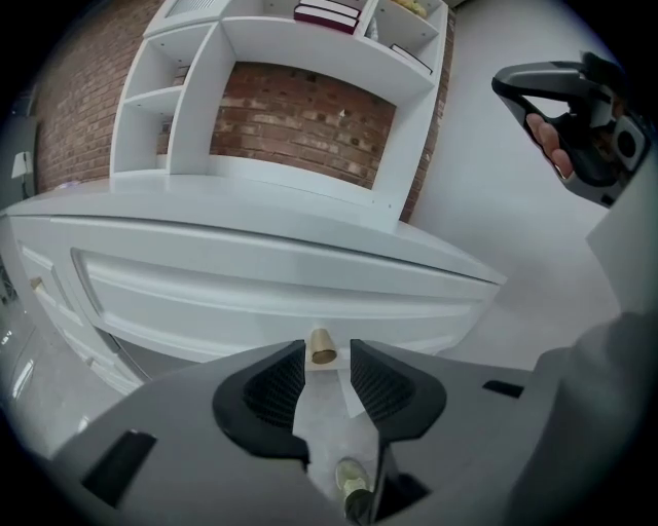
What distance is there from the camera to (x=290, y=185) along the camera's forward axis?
1.811 feet

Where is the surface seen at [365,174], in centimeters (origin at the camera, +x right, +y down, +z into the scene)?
(16.7, -43.1, 67.5)

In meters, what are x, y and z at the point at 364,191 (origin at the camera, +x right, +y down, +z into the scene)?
(0.148, -0.317, 0.636)

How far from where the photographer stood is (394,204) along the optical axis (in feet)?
1.629

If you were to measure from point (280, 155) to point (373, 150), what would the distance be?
42.8 cm

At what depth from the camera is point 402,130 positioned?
0.459 metres

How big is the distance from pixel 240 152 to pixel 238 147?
2.5cm

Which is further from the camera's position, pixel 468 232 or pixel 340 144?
pixel 340 144

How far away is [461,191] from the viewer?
1.767ft

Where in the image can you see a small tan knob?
(324, 346)

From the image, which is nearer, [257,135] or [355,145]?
[257,135]

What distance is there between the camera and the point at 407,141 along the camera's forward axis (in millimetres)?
434

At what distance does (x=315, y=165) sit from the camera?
61.5 centimetres

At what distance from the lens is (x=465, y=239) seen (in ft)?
1.740

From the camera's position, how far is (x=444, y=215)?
62.6 centimetres

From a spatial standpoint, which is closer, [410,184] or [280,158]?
[410,184]

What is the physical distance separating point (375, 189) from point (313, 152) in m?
0.317

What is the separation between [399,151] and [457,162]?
13.94 inches

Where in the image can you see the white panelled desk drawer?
(257, 294)
